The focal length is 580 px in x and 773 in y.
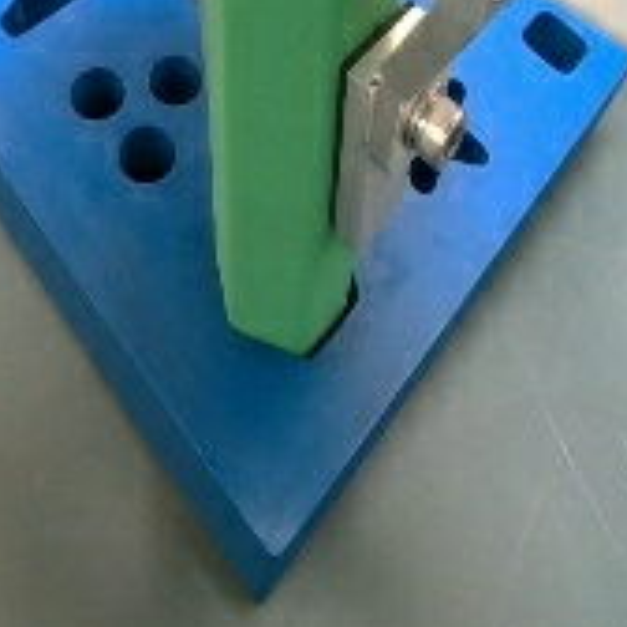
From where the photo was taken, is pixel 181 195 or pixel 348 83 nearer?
pixel 348 83

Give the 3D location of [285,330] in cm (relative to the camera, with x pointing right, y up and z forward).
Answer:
(-0.8, -0.3, 15.3)

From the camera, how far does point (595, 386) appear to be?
23.4 cm

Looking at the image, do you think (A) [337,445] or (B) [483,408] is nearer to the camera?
(A) [337,445]

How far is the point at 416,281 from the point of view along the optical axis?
175 mm

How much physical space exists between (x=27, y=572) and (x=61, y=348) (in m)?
0.058

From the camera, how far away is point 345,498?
0.202m

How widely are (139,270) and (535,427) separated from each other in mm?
149

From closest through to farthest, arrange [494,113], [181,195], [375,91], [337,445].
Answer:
[375,91]
[337,445]
[181,195]
[494,113]

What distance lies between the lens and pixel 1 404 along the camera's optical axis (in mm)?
195

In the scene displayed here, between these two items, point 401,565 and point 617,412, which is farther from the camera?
point 617,412

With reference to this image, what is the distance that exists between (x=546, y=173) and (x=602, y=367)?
69 millimetres

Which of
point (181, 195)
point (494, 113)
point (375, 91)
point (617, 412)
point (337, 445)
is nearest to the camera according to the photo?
point (375, 91)

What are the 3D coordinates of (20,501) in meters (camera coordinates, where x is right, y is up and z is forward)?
(-0.095, -0.046, 0.185)

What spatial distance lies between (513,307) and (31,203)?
0.182m

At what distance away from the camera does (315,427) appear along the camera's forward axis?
15.5cm

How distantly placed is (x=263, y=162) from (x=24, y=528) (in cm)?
12.5

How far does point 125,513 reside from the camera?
7.43 inches

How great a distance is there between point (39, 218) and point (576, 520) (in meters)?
0.194

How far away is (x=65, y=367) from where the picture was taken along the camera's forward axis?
203 mm

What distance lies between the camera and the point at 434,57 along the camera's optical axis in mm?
107

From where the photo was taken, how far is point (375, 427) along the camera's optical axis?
0.161 meters

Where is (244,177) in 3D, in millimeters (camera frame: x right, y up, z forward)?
(-15, 23, 128)
